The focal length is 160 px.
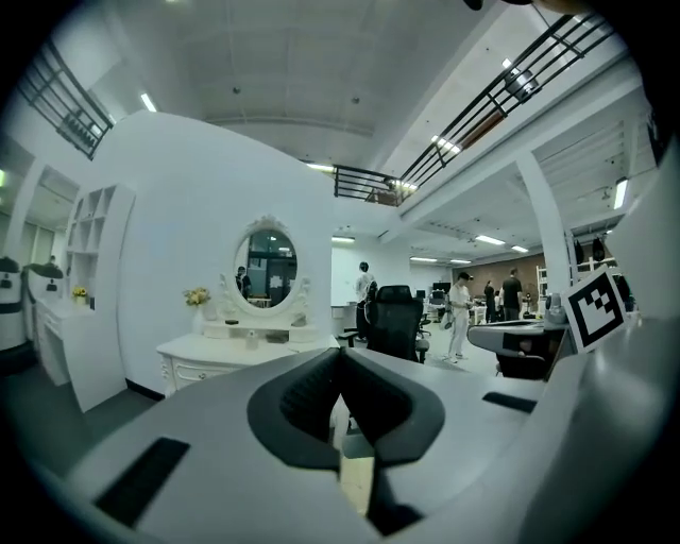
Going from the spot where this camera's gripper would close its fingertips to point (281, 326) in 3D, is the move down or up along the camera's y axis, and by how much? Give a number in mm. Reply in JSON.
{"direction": "down", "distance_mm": 321}

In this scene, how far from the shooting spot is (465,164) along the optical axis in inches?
68.38

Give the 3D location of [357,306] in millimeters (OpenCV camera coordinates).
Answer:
(411, 831, 3484)

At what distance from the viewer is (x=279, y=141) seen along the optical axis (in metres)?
4.549

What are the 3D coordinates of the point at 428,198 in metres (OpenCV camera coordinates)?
(1.641, -1.296, 2.591)

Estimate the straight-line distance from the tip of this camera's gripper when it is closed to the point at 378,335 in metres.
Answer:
1.559

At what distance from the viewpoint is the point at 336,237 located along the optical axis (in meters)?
3.843

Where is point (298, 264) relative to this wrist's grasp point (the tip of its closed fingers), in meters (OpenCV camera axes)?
(-0.301, -0.089, 1.029)

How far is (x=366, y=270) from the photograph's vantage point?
12.121ft

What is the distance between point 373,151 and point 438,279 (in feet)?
17.891

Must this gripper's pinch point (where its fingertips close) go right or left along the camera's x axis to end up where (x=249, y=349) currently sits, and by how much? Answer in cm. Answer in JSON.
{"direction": "left", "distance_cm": 49.3}

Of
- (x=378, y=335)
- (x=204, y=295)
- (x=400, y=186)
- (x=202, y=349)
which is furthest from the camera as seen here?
(x=400, y=186)

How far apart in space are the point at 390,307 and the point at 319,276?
2.716 feet

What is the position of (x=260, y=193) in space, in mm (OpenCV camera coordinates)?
(-618, -596, 1140)

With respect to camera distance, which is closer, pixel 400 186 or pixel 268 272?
pixel 268 272

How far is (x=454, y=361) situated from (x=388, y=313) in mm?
2486

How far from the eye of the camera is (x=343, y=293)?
13.870 feet

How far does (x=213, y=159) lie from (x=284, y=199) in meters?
0.825

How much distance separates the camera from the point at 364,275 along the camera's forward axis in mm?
3526

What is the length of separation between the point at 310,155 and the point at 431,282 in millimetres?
6715

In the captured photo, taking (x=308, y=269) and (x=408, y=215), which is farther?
(x=408, y=215)

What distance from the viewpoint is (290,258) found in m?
1.173

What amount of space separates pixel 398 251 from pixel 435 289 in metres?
2.313

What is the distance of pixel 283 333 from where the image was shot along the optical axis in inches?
37.65

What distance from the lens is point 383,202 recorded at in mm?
3686

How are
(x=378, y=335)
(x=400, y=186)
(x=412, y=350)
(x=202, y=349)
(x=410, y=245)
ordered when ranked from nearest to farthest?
(x=202, y=349), (x=412, y=350), (x=378, y=335), (x=400, y=186), (x=410, y=245)

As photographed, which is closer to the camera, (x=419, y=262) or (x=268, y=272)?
(x=268, y=272)
